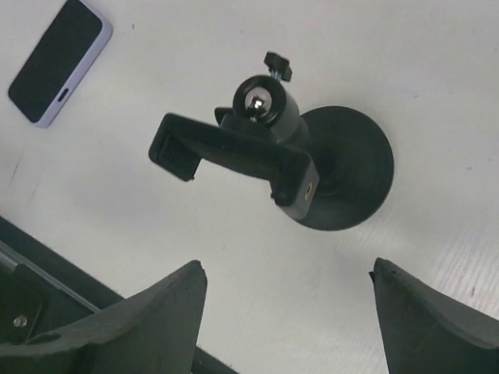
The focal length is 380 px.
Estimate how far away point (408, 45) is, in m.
0.328
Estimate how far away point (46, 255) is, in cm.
43.8
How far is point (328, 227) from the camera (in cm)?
33.5
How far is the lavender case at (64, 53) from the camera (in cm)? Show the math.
Physical size: about 14.7 cm
Endpoints: (23, 114), (94, 10)
Size in the image = sqrt((94 - 23)^2 + (114 - 10)^2) = 126 px
Depth = focal length * physical size / size in the image = 380 * 14.7 / 126 = 44.3 cm
